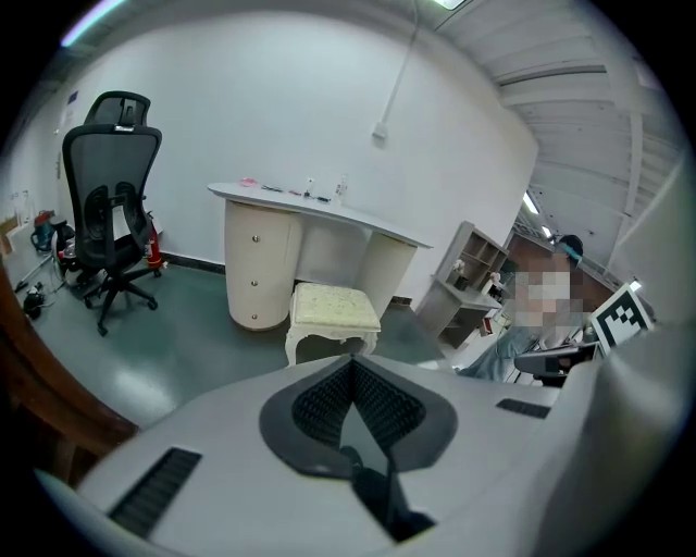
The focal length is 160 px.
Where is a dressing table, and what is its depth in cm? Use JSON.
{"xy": [309, 212], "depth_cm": 58.2}
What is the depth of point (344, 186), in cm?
97.6
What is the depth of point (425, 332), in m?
1.36
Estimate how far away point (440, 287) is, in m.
1.45
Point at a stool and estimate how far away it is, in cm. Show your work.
Pixel: (333, 317)
Edges: (290, 324), (380, 324)
Size in the image = 380 − 290 = 90 px
Actual size ≈ 34.0 cm
Distance from the camera = focal length × actual size ÷ size in the image = 160 × 34.0 ÷ 90 = 60.4 cm
